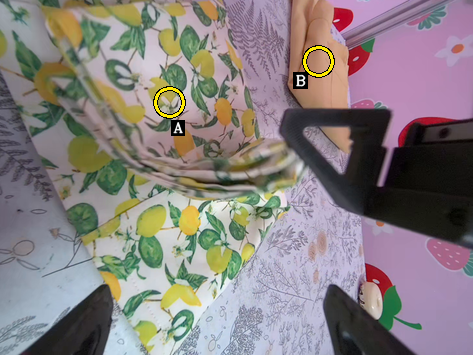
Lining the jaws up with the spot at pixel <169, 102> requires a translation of 3.7 cm left and 5.6 cm up.
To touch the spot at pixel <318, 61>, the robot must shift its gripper 15.9 cm right, 7.8 cm up and 31.5 cm forward.
